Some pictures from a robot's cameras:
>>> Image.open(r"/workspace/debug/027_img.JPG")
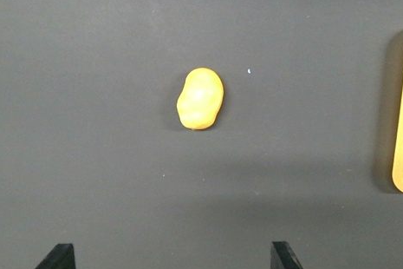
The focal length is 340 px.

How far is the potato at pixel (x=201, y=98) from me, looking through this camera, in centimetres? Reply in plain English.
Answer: Somewhere near 49.6 cm.
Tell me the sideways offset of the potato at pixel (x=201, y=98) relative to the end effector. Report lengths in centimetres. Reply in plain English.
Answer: Probably 1.9 cm right.
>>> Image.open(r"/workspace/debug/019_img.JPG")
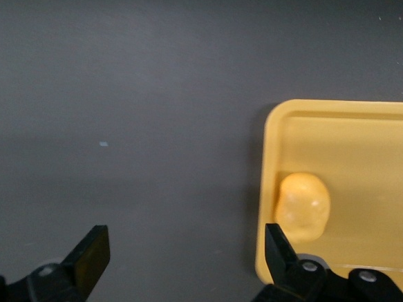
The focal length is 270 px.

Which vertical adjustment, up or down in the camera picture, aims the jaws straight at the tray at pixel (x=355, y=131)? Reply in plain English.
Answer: The answer is up.
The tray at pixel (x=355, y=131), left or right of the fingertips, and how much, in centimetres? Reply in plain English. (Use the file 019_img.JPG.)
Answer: 21.0 cm right.
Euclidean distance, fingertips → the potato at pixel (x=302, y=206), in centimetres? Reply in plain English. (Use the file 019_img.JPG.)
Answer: 20.7 cm from the fingertips.
